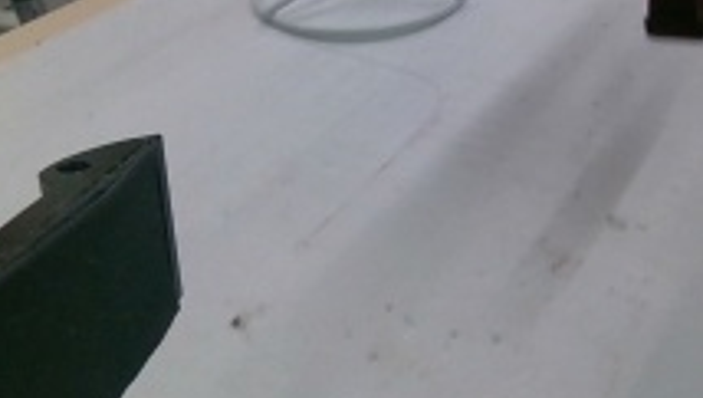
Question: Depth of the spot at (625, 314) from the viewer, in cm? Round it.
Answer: Approximately 24 cm.

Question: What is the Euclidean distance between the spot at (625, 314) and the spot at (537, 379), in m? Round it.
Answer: roughly 0.04 m

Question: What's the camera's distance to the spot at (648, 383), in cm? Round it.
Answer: 22 cm, roughly.

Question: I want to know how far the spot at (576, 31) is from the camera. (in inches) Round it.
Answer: 15 in from the camera.

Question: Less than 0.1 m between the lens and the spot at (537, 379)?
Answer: No

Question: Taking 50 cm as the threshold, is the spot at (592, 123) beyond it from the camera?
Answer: No

